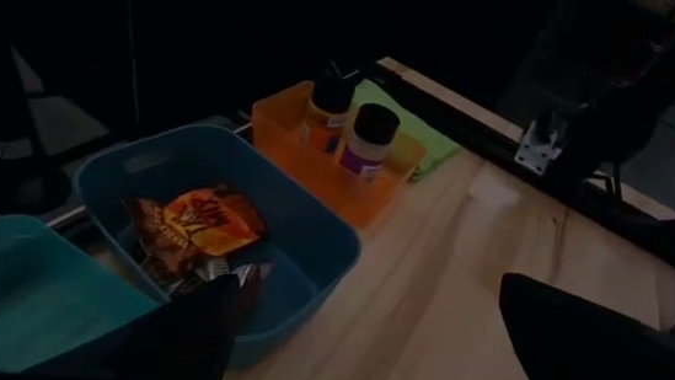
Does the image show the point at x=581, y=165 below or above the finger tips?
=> Above.
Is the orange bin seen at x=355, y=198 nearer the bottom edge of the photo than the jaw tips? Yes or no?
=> No.
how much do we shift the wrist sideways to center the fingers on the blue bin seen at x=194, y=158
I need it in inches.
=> 5.9 inches to the left.
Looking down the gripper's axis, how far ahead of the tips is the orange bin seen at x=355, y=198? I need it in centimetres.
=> ~32.9 centimetres.
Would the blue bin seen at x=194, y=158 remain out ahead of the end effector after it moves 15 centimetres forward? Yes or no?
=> Yes.
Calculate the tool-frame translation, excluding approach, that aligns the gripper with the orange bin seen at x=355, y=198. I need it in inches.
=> 0.3 inches to the right, 2.7 inches down.
